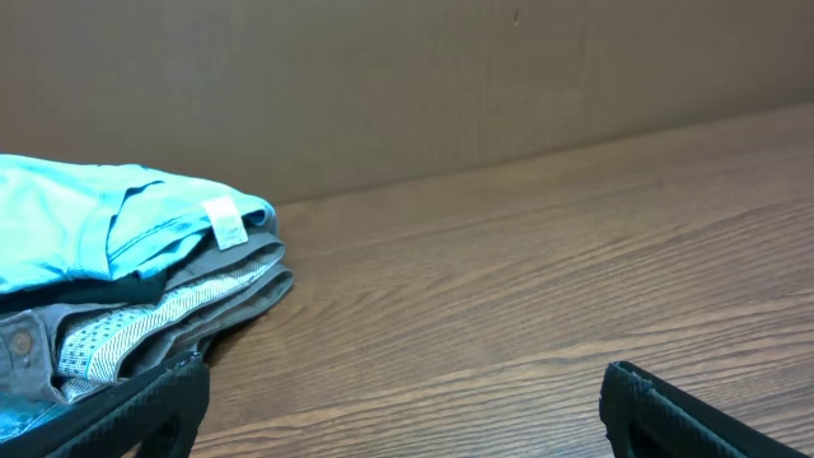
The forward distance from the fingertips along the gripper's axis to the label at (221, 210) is 273mm.
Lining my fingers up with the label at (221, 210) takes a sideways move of 170mm to the left.
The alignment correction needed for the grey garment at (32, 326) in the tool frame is 238mm to the left and 96mm down.
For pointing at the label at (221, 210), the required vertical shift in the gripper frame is down.
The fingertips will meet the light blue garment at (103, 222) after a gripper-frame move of 229mm to the left, 58mm down and 208mm forward.
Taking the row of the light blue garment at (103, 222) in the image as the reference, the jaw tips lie below it.
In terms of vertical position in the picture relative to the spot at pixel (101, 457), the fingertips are further up.
